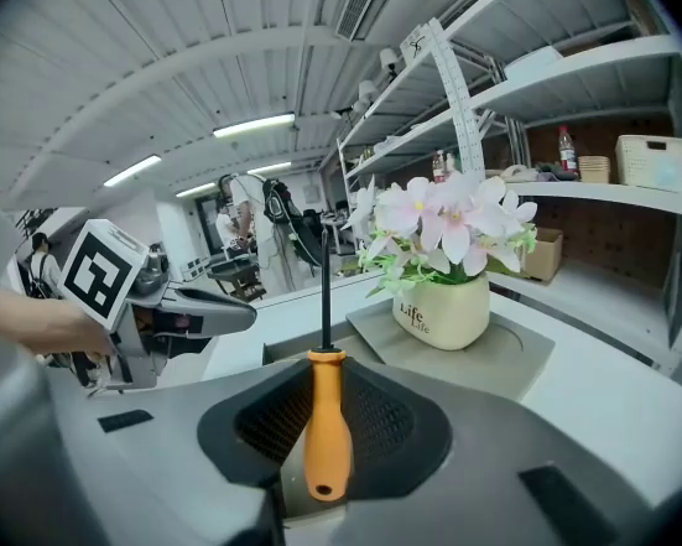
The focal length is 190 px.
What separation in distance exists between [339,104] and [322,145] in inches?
75.01

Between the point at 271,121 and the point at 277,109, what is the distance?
1.836ft

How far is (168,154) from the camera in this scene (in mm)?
2355

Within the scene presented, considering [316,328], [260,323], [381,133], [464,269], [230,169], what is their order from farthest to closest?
[230,169], [381,133], [260,323], [316,328], [464,269]

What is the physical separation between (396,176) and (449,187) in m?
2.620

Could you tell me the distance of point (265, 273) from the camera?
4.860 feet

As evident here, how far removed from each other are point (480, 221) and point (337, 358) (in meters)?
0.142

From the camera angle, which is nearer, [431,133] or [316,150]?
[431,133]

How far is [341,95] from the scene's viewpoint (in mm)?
2341

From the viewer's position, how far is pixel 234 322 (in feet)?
0.569

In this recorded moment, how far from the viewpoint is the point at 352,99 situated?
8.196 ft

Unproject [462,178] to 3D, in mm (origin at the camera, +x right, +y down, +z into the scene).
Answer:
(106, -80, 138)

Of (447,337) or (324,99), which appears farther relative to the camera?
(324,99)

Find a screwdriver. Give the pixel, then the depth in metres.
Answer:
(327,429), 0.095 metres

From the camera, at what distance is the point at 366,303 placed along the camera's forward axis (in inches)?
16.85

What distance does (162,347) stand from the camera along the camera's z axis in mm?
139

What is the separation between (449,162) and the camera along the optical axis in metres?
0.953

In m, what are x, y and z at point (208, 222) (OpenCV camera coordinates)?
(-3.762, -1.446, 4.498)
